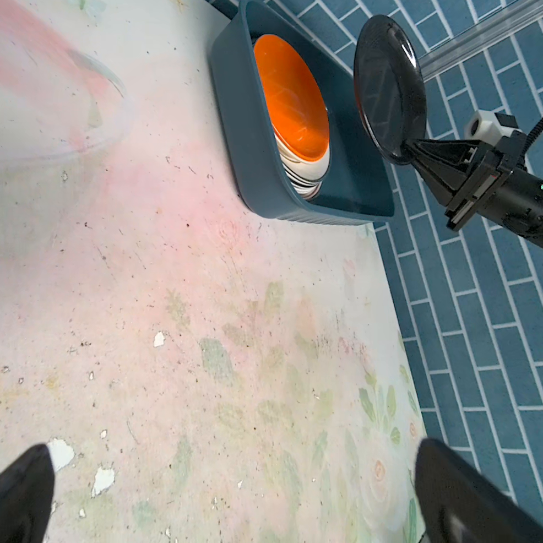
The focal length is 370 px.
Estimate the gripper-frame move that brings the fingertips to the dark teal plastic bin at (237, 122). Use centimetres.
right 0.8, up 1.6 and forward 35.8
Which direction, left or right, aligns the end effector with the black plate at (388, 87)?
right
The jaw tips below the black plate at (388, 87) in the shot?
yes
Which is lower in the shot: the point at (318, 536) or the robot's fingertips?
the point at (318, 536)
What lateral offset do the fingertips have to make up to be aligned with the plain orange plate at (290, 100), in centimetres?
right 7.5
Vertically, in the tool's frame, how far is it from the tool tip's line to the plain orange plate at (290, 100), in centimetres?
up 3.1
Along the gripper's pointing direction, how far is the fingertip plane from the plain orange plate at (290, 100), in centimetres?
41.3
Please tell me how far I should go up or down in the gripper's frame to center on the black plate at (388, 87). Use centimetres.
up 4.7
